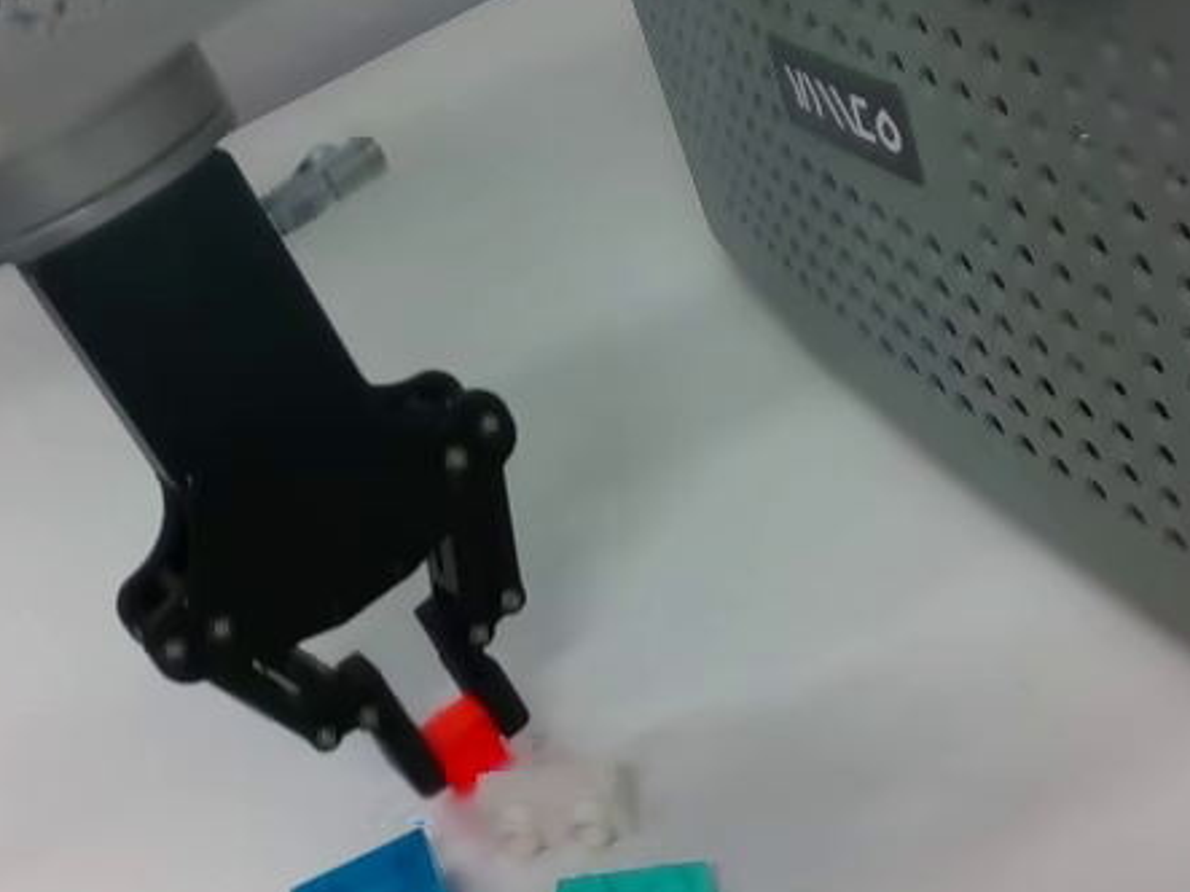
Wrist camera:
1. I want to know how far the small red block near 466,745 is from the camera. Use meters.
Around 0.362 m
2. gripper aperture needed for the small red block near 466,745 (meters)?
Around 0.015 m
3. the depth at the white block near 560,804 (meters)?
Around 0.353 m
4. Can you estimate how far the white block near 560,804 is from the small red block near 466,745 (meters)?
Around 0.025 m
